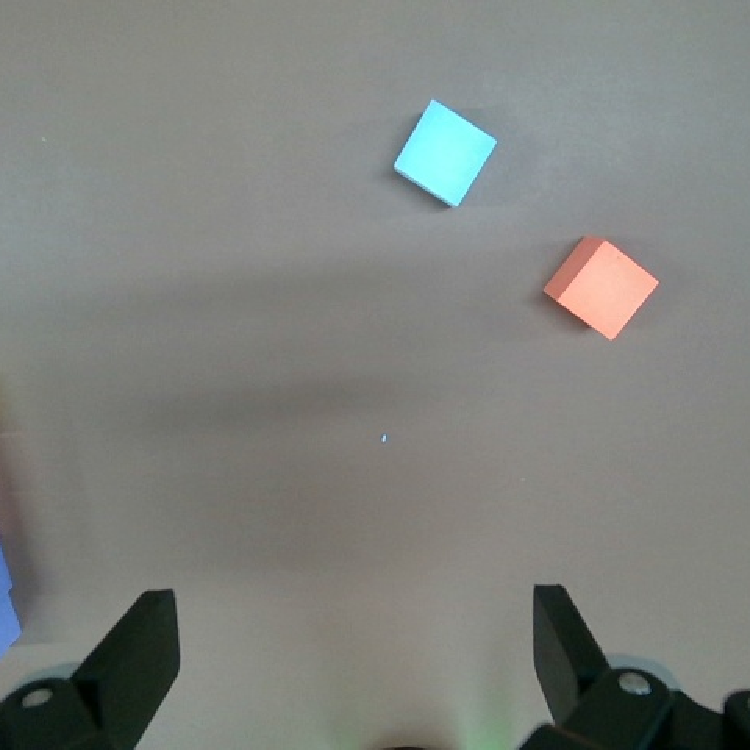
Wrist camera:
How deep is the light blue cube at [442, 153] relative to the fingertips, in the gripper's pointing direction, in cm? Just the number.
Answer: 33.4
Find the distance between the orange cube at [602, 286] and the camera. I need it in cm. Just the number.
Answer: 49.7
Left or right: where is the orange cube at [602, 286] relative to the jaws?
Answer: right
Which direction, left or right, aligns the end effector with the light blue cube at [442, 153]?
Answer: right
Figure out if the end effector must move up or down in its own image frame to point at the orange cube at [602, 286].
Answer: up
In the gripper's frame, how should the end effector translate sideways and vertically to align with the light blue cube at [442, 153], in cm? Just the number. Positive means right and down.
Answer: [5.1, -19.8]
